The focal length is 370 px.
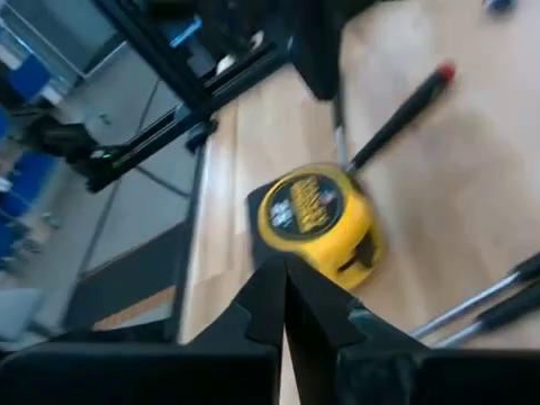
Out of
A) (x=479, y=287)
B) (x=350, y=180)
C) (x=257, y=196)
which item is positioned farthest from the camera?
(x=257, y=196)

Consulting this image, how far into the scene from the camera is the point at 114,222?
246.5cm

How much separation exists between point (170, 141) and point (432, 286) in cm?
48.0

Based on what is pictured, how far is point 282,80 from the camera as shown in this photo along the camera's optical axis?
0.49 m

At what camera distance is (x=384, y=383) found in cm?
4.5

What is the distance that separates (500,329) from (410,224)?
83 millimetres

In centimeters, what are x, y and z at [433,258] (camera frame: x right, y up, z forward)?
(9.8, -3.4, 22.4)

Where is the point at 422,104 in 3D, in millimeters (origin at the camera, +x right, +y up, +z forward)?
(123, 80, 300)

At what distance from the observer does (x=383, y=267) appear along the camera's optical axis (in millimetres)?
240

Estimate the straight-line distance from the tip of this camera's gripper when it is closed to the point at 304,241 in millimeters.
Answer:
102

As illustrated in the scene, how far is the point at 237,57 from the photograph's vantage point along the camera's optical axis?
607mm

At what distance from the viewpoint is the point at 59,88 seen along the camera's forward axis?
3.76 m

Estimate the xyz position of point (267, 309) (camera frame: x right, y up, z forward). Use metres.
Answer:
(-0.001, -0.021, 0.069)

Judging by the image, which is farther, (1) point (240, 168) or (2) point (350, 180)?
(1) point (240, 168)

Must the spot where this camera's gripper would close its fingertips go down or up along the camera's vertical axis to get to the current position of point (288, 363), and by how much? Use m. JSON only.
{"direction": "down", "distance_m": 0.086}

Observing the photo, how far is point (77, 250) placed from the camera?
2560 mm

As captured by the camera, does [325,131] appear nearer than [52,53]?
Yes

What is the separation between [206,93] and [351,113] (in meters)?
0.27

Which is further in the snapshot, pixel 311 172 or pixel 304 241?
pixel 311 172

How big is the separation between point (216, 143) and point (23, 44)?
4146mm

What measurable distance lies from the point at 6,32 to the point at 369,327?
4.59m

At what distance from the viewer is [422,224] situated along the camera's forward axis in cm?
24.2

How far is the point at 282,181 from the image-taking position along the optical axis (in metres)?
0.25

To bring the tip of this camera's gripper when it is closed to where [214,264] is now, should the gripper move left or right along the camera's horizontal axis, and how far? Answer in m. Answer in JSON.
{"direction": "left", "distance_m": 0.057}

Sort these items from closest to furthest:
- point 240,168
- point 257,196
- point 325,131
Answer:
point 257,196, point 325,131, point 240,168

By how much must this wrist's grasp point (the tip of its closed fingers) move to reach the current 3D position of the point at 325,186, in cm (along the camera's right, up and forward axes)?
(3.0, 2.9, 11.9)

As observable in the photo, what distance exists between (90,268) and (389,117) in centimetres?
235.0
